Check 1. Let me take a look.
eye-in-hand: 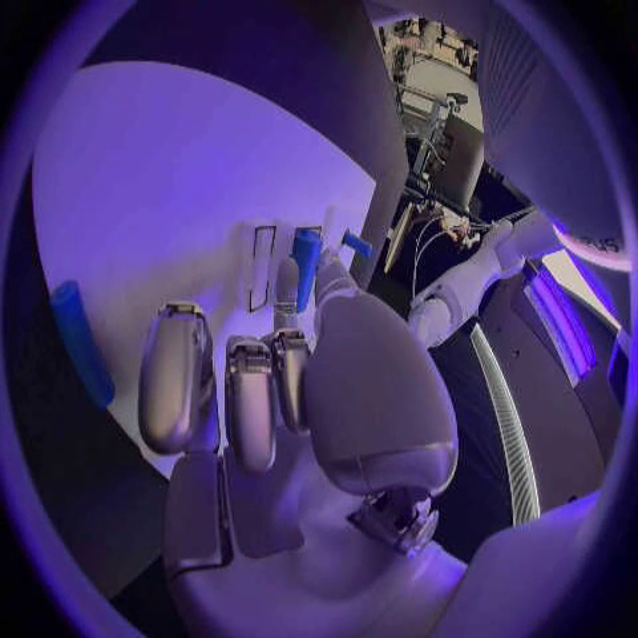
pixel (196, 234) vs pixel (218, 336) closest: Pixel (196, 234).
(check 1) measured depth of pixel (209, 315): 11.5 cm.
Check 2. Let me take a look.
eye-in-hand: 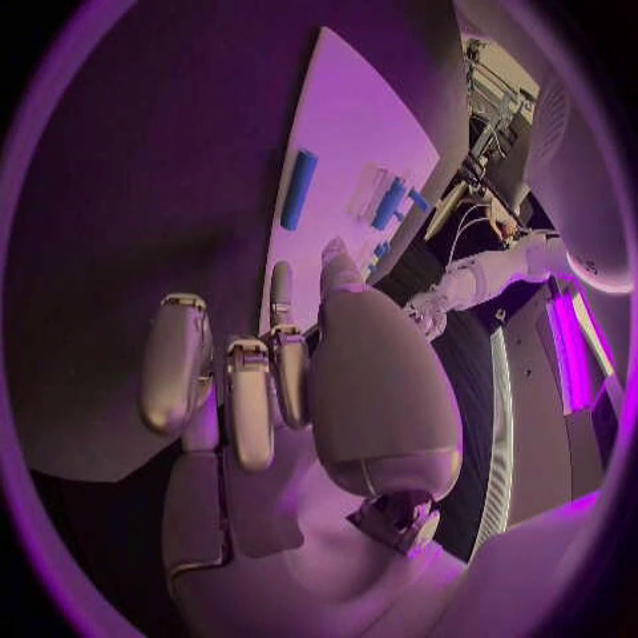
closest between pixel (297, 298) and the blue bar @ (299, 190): The blue bar @ (299, 190).
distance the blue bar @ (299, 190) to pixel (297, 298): 16.0 cm.
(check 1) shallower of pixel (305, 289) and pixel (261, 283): Pixel (261, 283).
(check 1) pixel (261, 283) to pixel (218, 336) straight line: 4.9 cm.
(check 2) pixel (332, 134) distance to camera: 11.4 cm.
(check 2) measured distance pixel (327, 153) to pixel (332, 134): 1.4 cm.
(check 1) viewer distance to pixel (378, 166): 27.2 cm.
